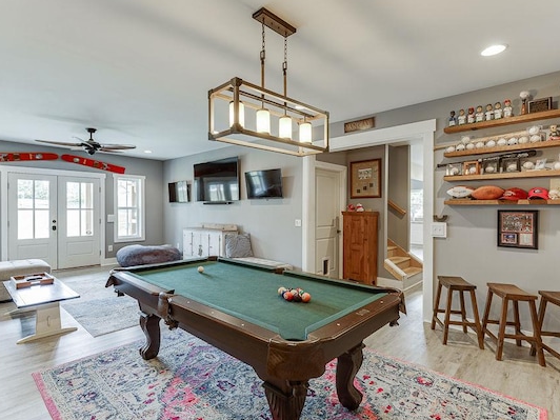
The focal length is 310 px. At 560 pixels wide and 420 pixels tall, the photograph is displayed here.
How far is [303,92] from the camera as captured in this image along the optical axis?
335cm

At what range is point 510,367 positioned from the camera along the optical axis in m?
2.72

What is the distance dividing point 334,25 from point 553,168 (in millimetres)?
2376

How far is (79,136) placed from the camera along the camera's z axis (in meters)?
5.24

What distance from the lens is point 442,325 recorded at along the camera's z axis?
3.48 meters

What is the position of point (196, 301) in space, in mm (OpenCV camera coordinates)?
(-519, 563, 1875)

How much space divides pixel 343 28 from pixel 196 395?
2791mm

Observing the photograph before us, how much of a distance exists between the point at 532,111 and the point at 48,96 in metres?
4.97

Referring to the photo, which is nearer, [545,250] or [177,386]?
[177,386]

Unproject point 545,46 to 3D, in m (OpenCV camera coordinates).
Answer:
(2.04, -1.26, 2.54)

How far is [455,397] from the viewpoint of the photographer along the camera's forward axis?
7.49ft

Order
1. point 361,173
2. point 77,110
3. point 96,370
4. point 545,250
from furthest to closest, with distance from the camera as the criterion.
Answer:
point 361,173, point 77,110, point 545,250, point 96,370

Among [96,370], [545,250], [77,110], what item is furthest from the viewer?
[77,110]

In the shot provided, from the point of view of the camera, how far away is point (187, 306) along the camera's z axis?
1.78m

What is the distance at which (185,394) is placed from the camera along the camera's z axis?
7.23ft

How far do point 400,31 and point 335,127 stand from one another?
2.26m

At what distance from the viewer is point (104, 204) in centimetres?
693

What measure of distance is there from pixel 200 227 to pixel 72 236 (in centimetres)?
276

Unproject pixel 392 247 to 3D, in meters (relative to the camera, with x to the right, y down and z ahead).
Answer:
(2.06, 0.70, 5.91)

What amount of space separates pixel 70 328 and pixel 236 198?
3442 millimetres

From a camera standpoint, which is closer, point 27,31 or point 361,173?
point 27,31

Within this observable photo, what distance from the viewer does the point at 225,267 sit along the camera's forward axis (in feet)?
9.88

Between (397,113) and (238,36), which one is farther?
(397,113)
